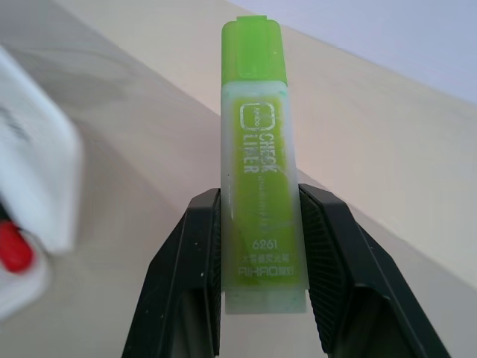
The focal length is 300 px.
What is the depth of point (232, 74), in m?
0.100
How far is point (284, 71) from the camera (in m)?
0.102
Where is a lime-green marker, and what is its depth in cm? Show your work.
Position in the image: (261, 187)
Edge pixels: (221, 165), (295, 164)
Apparent span = √((295 - 221)² + (165 - 164)²) = 74 px
True span ≈ 2.2 cm
Distance = focal length · true span / apparent span = 300 · 2.2 / 74 = 8.9 cm
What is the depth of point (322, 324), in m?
0.070
